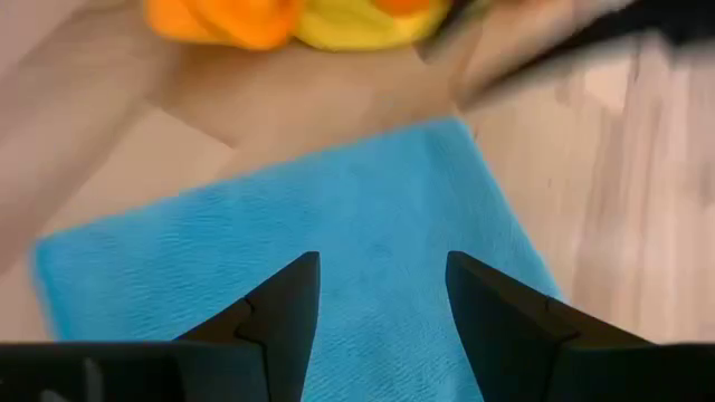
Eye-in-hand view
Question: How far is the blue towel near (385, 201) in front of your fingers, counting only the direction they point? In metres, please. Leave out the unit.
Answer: 0.076

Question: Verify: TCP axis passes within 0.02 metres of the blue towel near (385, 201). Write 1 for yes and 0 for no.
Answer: 1

